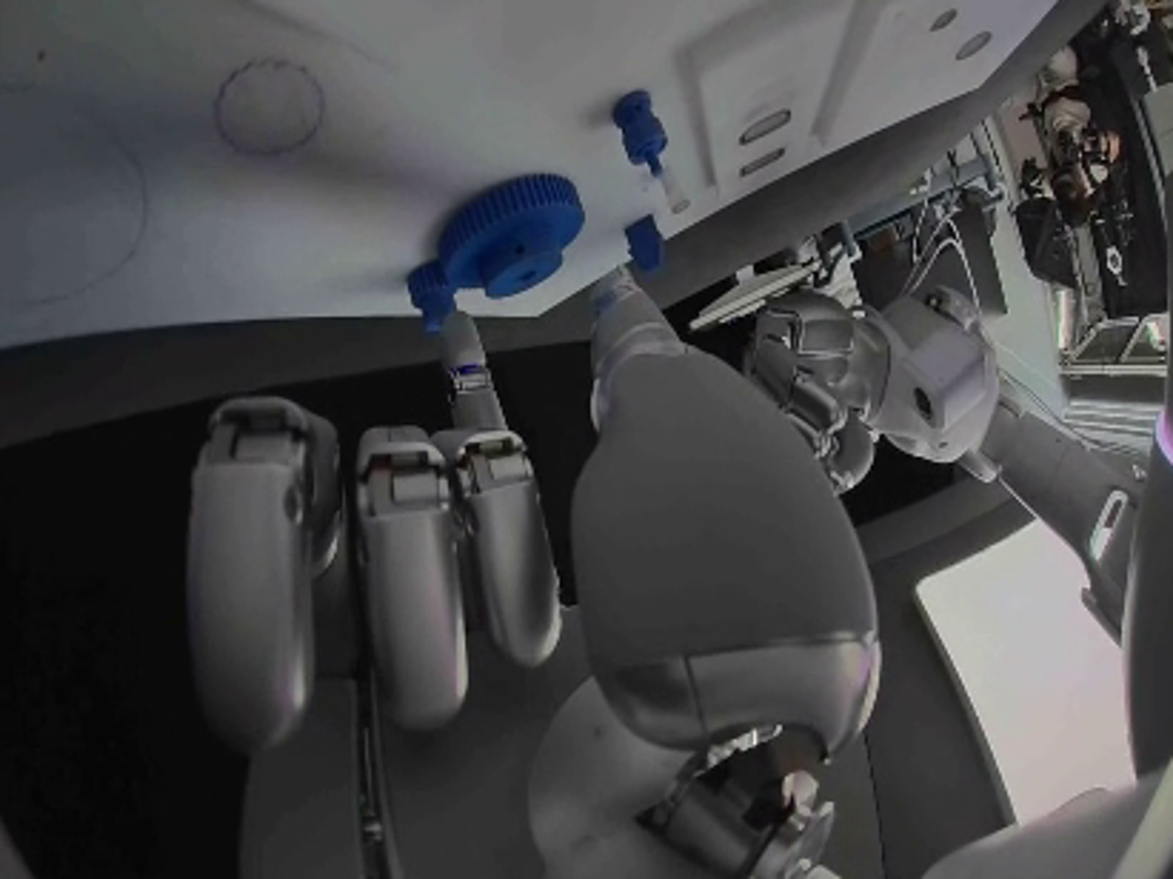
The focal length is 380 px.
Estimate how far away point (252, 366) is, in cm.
17.4
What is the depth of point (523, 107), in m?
0.094
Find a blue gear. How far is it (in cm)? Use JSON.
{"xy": [512, 235], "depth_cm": 13.7}
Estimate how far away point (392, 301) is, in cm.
17.5
